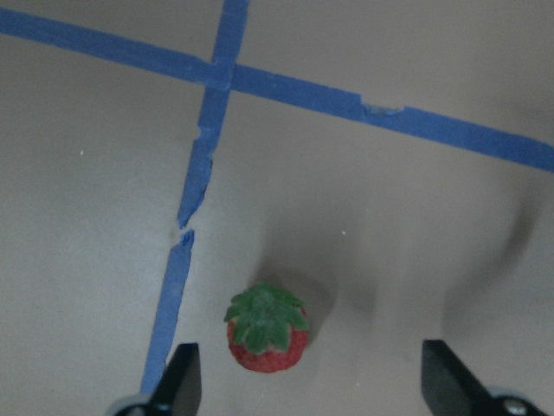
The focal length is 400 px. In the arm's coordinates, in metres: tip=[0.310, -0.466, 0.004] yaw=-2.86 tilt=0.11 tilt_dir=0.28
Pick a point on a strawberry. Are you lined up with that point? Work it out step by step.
Strawberry: at (266, 321)
Going straight down, the gripper lands at: (309, 342)
Gap right in the image ≈ -0.014 m
Gap up in the image ≈ 0.020 m
Image right, in the arm's axes = (cos(yaw), sin(yaw)) = (cos(-2.86), sin(-2.86)) = (-0.961, -0.278)
Image up, in the arm's axes = (-sin(yaw), cos(yaw)) = (0.278, -0.961)
Move = gap right × image right + gap up × image up = -0.014 × (-0.961, -0.278) + 0.020 × (0.278, -0.961) = (0.019, -0.015) m
Goal = tip + move = (0.310, -0.466) + (0.019, -0.015) = (0.329, -0.481) m
Distance to move = √(0.019² + (-0.015)²) = 0.024 m
Lined up (within 0.02 m)? 0.024 ≥ 0.02, so no
